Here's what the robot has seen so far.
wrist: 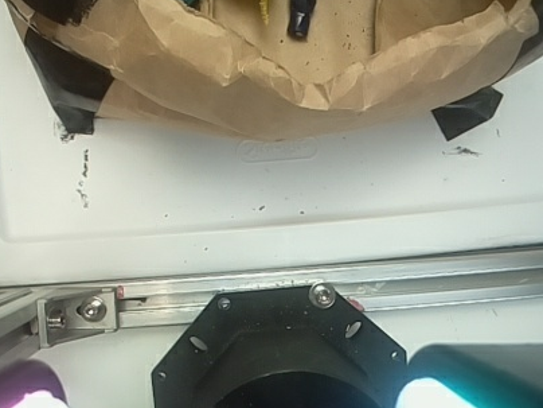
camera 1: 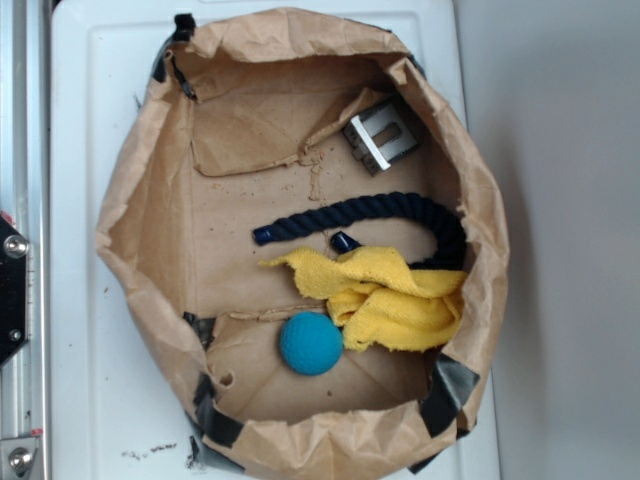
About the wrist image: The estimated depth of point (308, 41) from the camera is 28.9 cm.
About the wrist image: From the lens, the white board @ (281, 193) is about 27.7 cm away.
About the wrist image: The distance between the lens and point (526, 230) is 28.5 cm.
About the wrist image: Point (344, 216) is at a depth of 27.8 cm.
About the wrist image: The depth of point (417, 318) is 27.5 cm.
